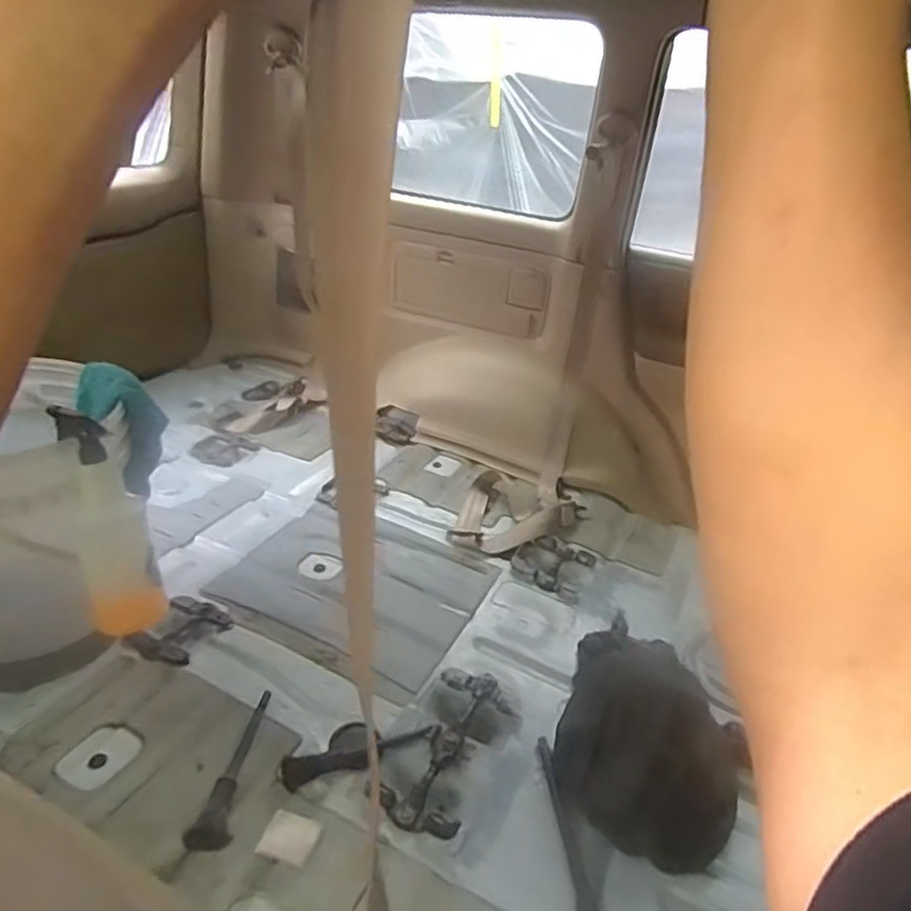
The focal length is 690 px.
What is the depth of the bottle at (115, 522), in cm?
88.6
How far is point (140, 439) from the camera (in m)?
0.968
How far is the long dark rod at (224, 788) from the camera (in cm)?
88.0
